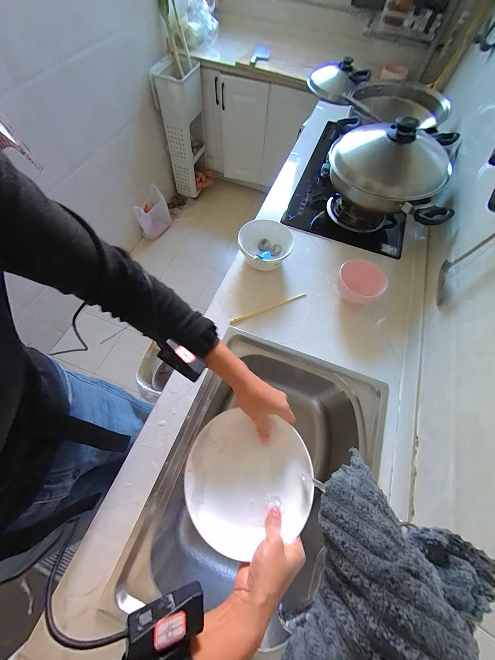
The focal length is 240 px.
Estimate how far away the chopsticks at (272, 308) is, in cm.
67.8
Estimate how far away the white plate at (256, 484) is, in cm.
38.8
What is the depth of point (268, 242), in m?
0.677
